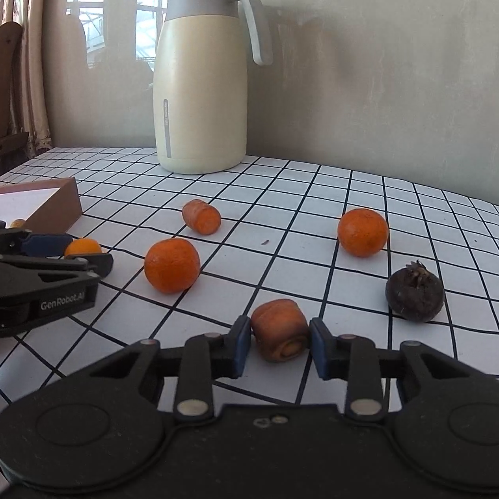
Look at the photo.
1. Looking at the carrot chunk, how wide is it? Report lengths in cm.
Roughly 2.6 centimetres
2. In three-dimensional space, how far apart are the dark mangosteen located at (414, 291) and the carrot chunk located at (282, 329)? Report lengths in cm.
Roughly 10.1 centimetres
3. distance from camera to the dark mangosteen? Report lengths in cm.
Roughly 18.1 centimetres
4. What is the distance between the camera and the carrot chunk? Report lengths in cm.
Roughly 13.4 centimetres
